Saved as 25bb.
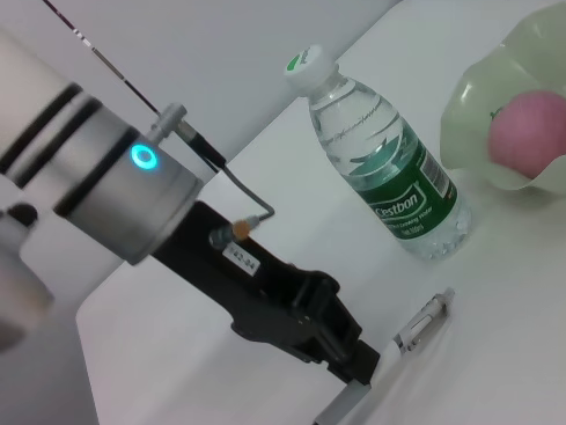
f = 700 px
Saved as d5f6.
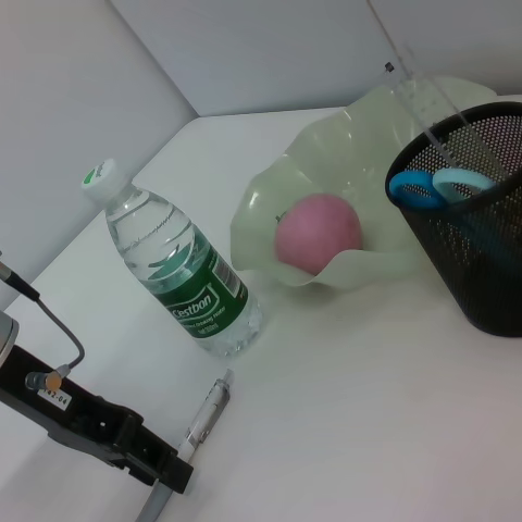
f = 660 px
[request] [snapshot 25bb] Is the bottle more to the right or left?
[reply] right
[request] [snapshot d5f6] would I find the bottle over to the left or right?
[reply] left
